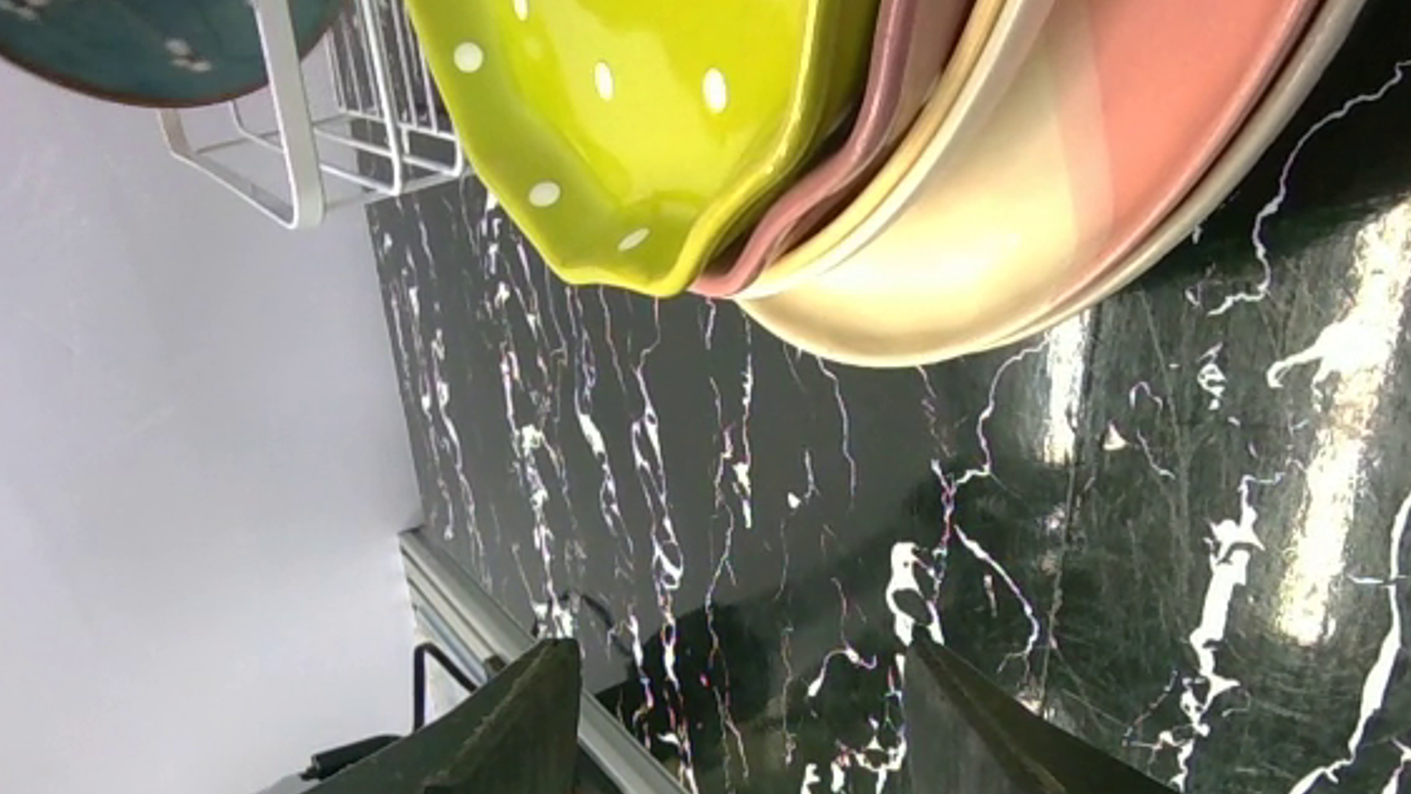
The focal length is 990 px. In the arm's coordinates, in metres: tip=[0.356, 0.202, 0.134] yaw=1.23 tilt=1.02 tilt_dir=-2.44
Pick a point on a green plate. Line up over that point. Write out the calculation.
Green plate: at (643, 69)
Where the gripper would land: (1208, 474)
Gap right in the picture ≈ -0.077 m
Gap up in the picture ≈ 0.082 m
Picture right, in the arm's axes = (cos(yaw), sin(yaw)) = (cos(1.23), sin(1.23)) = (0.334, 0.942)
Picture up, in the arm's axes = (-sin(yaw), cos(yaw)) = (-0.942, 0.334)
Move = gap right × picture right + gap up × picture up = -0.077 × (0.334, 0.942) + 0.082 × (-0.942, 0.334) = (-0.103, -0.045) m
Target = tip + move = (0.356, 0.202) + (-0.103, -0.045) = (0.253, 0.157) m
Distance to move = √((-0.103)² + (-0.045)²) = 0.112 m
Already lined up (within 0.02 m)? 0.112 ≥ 0.02, so no
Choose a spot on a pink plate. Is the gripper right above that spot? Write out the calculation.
Pink plate: at (910, 56)
Where the gripper would land: (1208, 474)
Gap right in the picture ≈ -0.003 m
Gap up in the picture ≈ 0.082 m
Picture right, in the arm's axes = (cos(yaw), sin(yaw)) = (cos(1.23), sin(1.23)) = (0.334, 0.942)
Picture up, in the arm's axes = (-sin(yaw), cos(yaw)) = (-0.942, 0.334)
Move = gap right × picture right + gap up × picture up = -0.003 × (0.334, 0.942) + 0.082 × (-0.942, 0.334) = (-0.078, 0.025) m
Target = tip + move = (0.356, 0.202) + (-0.078, 0.025) = (0.278, 0.227) m
Distance to move = √((-0.078)² + 0.025²) = 0.082 m
Lined up (within 0.02 m)? 0.082 ≥ 0.02, so no
